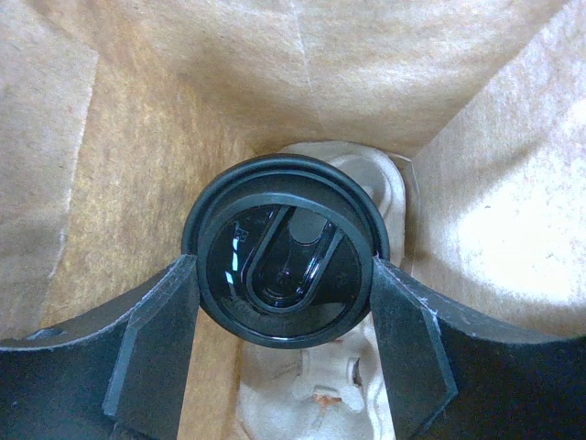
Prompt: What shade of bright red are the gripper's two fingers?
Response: The gripper's fingers are not red; they are black or dark grey.

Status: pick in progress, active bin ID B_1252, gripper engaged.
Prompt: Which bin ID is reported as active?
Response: B_1252

Prompt: Distance from camera: which is greater, the takeout coffee at pixel (286, 250) or point (99, 402)?
Response: The takeout coffee at pixel (286, 250).

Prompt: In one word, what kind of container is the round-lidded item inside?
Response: Bag

Prompt: How far does point (150, 390) lie from the point of view of this shot?
Response: Approximately 3.6 inches.

Prompt: Work out how far point (102, 380) is from the takeout coffee at pixel (286, 250).
Response: Approximately 3.3 inches.

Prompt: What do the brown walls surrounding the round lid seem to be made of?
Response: Brown paper

Prompt: Estimate the real-world distance between point (176, 298) and point (20, 401).
Response: Approximately 2.3 inches.

